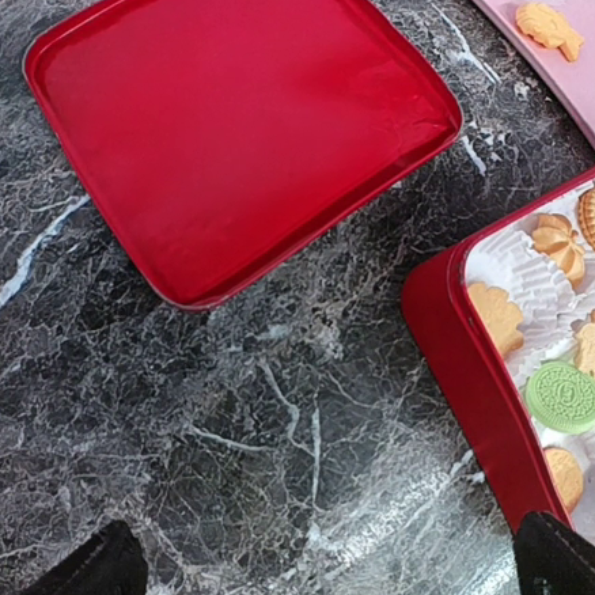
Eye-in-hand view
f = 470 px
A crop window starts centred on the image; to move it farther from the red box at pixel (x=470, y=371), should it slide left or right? Left.
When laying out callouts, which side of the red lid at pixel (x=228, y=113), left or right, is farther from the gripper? Left.
